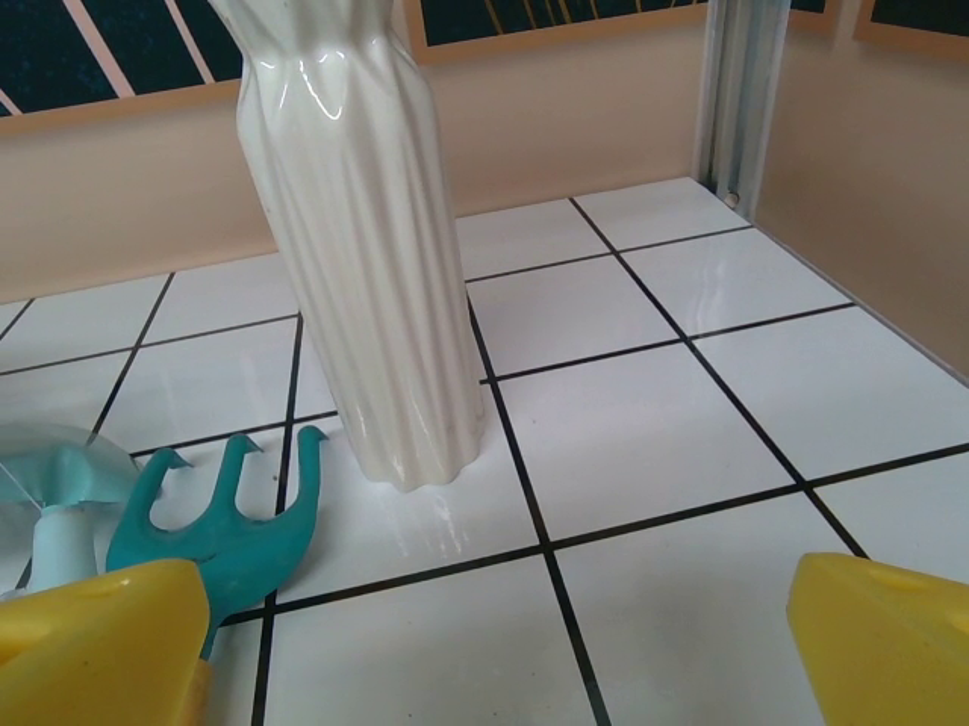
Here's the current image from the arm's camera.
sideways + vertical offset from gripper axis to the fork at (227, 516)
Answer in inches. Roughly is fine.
left: 4 in, down: 3 in
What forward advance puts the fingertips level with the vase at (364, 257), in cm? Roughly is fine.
approximately 10 cm
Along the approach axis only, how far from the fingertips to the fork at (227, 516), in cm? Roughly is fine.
approximately 10 cm
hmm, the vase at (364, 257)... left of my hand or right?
left
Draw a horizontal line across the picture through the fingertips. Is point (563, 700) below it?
yes
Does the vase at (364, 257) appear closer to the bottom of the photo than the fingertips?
no
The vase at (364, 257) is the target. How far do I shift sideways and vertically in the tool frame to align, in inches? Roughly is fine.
left: 1 in, up: 1 in
